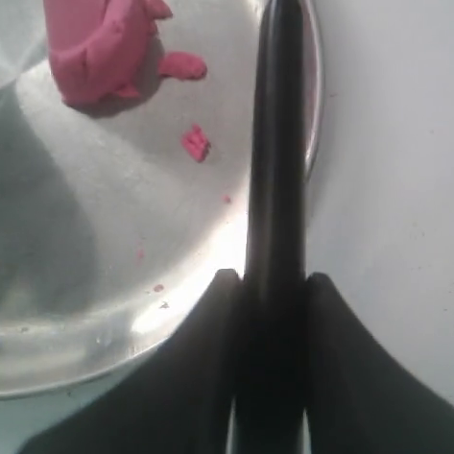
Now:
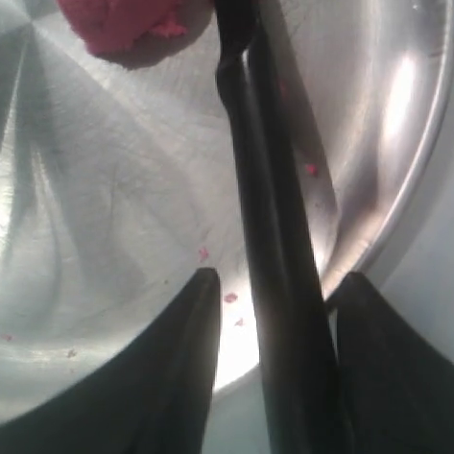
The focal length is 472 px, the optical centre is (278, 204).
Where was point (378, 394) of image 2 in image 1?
on the gripper
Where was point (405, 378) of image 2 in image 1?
on the gripper
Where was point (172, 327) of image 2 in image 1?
on the gripper
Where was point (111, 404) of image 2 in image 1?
on the gripper
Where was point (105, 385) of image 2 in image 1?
on the gripper
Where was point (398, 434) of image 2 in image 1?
on the gripper
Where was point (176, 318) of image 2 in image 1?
on the gripper
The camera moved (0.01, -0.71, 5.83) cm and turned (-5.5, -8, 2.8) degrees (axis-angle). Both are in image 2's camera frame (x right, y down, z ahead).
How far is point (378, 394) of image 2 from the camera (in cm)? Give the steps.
Same point in image 1: it moves with the camera, so can't triangulate
Depth by eye ≈ 8.0 cm
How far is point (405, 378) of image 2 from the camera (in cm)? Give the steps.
Same point in image 1: it moves with the camera, so can't triangulate
Depth by eye ≈ 7.3 cm
